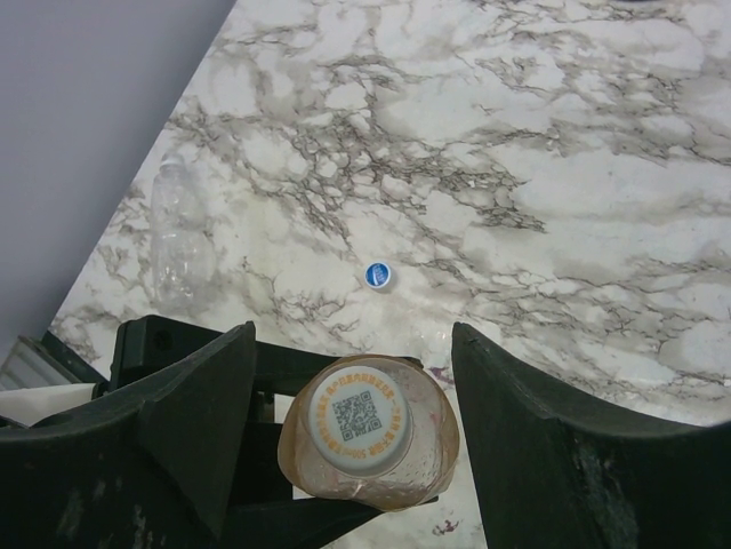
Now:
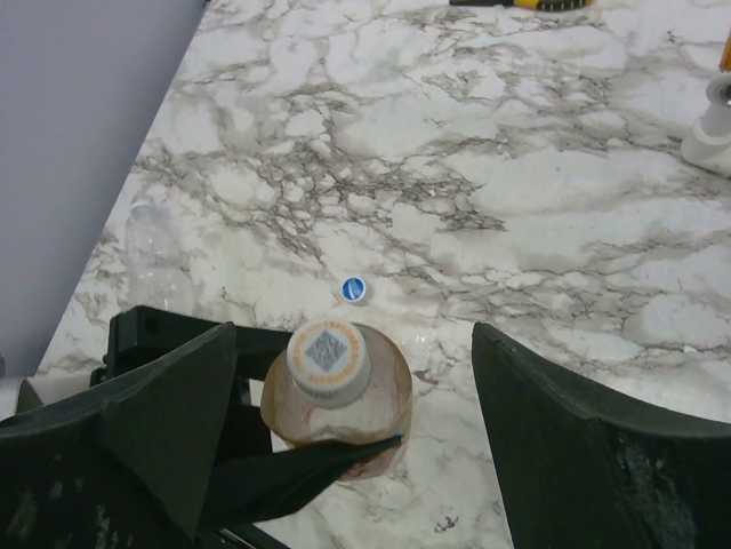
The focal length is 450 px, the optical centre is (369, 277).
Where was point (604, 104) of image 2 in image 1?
[671, 108]
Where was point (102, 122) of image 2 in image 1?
[140, 74]
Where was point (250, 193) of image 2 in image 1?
[282, 163]
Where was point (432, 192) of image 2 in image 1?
[471, 183]
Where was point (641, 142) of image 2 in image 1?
[707, 153]
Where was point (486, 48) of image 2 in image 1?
[548, 34]
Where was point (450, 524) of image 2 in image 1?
[449, 528]
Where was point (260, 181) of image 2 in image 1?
[294, 152]
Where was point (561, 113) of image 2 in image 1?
[621, 113]
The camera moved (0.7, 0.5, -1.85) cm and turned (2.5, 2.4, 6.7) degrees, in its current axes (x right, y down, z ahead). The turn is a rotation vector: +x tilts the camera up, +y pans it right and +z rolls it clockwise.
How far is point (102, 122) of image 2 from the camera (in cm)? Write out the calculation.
Same point in image 1: (140, 74)
Lens distortion: small
With the camera's turn undone = (140, 74) rotated by (-2.5, -2.4, -6.7) degrees = (99, 122)
Shift in x = 99 - 102 = -3 px, too small to triangulate
Depth ≈ 65.3 cm
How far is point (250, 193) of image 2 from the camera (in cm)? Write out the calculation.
Same point in image 1: (282, 163)
Lens distortion: small
With the camera's turn undone = (282, 163) rotated by (-2.5, -2.4, -6.7) degrees = (252, 195)
Shift in x = 252 - 250 = 2 px, too small to triangulate
Depth ≈ 58.1 cm
